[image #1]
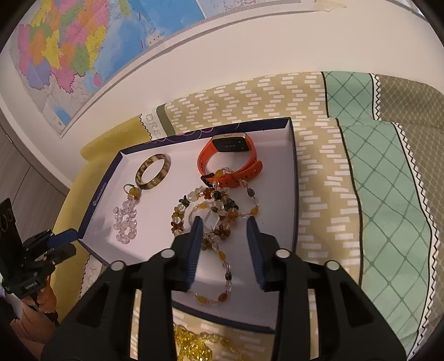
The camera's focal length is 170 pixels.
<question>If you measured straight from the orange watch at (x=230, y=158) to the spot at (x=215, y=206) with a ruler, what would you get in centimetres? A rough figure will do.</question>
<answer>Best guess: 7 cm.</answer>
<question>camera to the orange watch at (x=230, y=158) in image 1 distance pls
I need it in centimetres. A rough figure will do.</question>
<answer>Roughly 20 cm from the viewpoint.</answer>
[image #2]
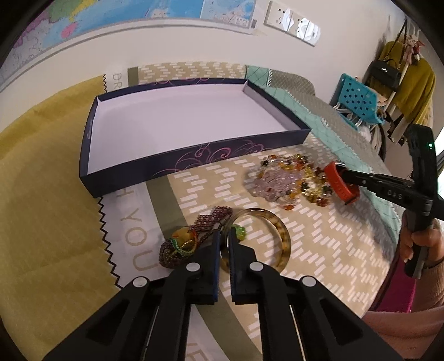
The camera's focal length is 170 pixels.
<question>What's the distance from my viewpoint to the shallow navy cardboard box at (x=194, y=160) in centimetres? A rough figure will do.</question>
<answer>It's about 17 cm away.</answer>
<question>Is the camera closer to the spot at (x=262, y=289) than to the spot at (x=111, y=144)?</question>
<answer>yes</answer>
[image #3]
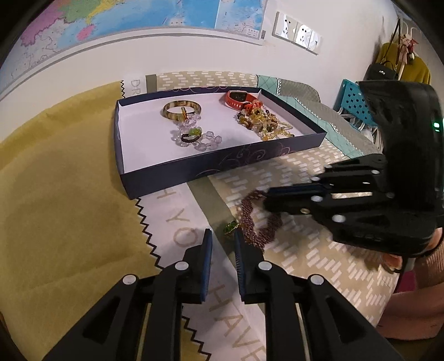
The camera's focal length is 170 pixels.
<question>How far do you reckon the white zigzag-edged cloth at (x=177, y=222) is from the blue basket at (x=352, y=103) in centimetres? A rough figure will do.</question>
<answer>Roughly 99 cm.</answer>
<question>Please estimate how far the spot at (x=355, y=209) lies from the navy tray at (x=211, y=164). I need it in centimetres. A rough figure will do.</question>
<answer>About 13 cm apart.</answer>
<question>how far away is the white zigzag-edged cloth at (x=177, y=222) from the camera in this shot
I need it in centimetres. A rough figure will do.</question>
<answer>That's 13 cm.</answer>
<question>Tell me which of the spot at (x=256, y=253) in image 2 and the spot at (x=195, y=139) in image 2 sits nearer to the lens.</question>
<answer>The spot at (x=256, y=253) in image 2 is nearer the lens.</answer>
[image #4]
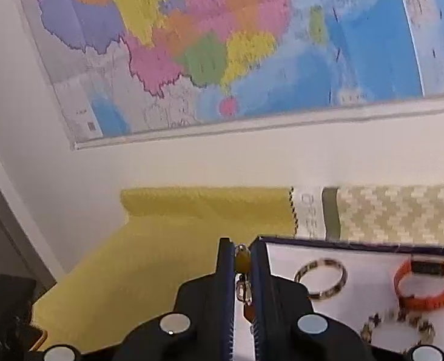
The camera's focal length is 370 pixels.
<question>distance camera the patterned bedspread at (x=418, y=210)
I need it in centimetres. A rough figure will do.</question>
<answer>About 42 cm.</answer>
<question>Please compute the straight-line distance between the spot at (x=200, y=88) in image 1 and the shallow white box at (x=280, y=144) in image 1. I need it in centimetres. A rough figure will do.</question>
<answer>Roughly 17 cm.</answer>
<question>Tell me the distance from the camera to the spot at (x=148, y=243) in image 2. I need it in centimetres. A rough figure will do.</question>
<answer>Roughly 12 cm from the viewpoint.</answer>
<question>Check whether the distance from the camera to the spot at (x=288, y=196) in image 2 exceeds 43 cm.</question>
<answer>no</answer>
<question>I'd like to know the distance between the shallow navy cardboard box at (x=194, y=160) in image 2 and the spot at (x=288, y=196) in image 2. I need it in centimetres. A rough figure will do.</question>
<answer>Around 11 cm, point to point.</answer>
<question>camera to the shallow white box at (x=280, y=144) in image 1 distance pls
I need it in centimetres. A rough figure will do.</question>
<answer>Estimated at 18 cm.</answer>
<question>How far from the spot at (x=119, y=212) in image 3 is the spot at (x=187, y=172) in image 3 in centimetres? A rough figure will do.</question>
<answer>Roughly 7 cm in a straight line.</answer>
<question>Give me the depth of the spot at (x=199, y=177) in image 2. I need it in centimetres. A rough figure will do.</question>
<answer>Roughly 17 cm.</answer>
